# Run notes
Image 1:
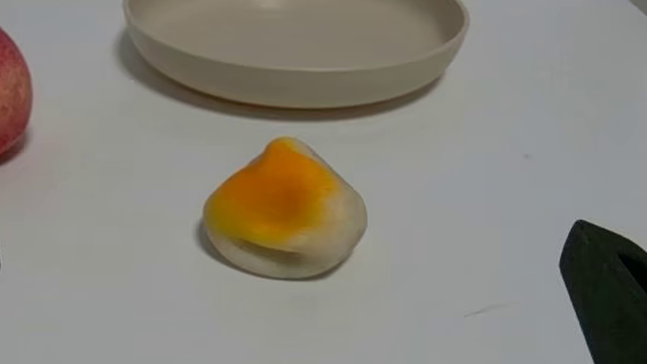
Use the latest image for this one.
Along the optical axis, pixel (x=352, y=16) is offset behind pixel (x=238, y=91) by 143 millimeters.
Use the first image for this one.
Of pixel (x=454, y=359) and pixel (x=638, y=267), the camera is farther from pixel (x=454, y=359).
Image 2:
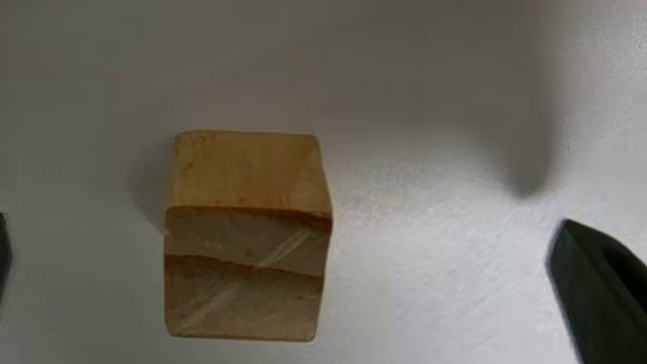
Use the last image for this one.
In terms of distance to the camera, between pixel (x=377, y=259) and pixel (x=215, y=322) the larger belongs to pixel (x=377, y=259).
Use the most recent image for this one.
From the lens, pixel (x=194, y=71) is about 128 millimeters away.
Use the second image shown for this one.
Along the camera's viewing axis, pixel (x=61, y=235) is 139 millimeters out.
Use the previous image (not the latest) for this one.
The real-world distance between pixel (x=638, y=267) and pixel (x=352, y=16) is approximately 454 millimeters.
